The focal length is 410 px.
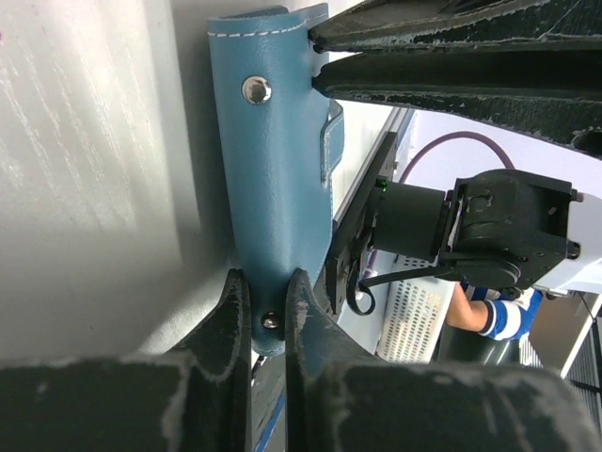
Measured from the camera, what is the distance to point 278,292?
4.57 inches

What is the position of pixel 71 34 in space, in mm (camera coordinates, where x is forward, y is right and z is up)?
(73, -43, 36)

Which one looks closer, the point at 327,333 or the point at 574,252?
the point at 327,333

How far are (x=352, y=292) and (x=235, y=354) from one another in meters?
0.290

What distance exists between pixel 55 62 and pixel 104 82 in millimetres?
12

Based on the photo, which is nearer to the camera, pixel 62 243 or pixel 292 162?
pixel 62 243

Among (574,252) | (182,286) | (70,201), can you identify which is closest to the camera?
(70,201)

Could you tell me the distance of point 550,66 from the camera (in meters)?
0.114

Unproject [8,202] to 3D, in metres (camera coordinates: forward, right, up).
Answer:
(0.069, -0.052, 0.004)

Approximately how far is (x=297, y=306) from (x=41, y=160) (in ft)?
0.216

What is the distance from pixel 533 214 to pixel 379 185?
117 millimetres

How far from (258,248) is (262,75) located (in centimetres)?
4.9

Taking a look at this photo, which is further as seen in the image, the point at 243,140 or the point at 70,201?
the point at 243,140

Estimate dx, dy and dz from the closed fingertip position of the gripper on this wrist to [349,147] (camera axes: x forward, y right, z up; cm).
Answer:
(14.2, 4.5, 7.5)

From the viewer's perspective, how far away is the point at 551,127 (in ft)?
0.378

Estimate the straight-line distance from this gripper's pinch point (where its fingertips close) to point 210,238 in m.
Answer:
0.027

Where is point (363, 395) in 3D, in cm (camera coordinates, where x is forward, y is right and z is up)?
(3.2, 0.5, -1.3)

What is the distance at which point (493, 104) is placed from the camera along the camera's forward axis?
116 millimetres

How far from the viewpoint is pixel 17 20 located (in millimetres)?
64

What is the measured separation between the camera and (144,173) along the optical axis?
0.329 ft

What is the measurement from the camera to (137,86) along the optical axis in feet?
0.301

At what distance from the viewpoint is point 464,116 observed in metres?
0.121

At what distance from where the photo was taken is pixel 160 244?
113 mm

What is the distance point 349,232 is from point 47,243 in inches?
9.56

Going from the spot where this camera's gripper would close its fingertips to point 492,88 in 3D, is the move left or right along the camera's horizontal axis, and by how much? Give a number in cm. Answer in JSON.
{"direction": "right", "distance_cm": 6.3}

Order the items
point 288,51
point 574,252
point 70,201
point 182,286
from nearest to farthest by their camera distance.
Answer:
point 70,201 < point 288,51 < point 182,286 < point 574,252

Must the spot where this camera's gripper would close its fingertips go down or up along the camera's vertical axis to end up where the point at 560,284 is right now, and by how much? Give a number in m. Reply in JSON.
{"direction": "down", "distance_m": 0.024}
